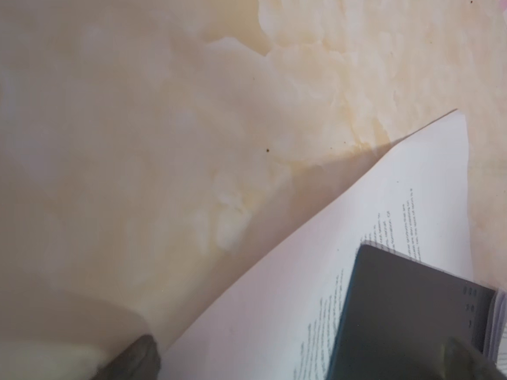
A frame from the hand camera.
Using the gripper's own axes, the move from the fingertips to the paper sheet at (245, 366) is 0.021 meters left, 0.032 meters down and 0.018 meters forward.
